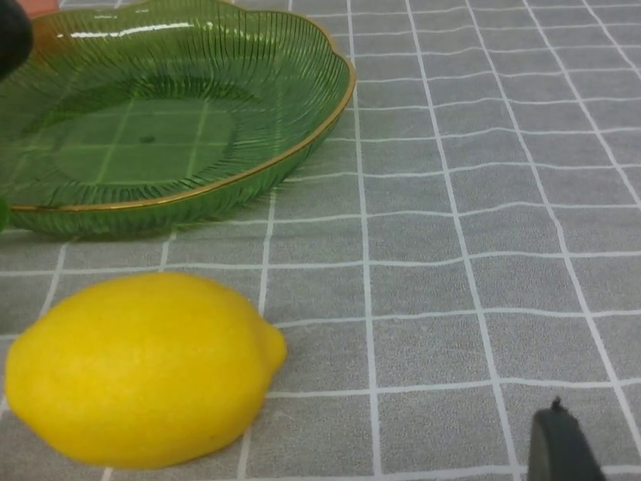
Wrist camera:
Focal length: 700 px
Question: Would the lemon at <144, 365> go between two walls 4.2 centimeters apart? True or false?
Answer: False.

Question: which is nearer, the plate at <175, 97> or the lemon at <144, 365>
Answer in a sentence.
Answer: The closer one is the lemon.

